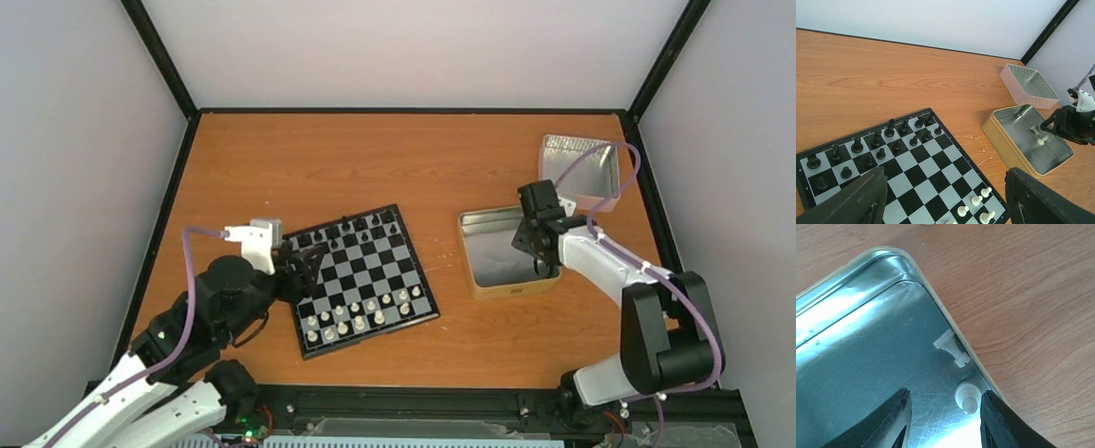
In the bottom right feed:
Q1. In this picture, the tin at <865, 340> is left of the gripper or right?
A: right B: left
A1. B

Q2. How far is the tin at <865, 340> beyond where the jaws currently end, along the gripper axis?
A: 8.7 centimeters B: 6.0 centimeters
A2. B

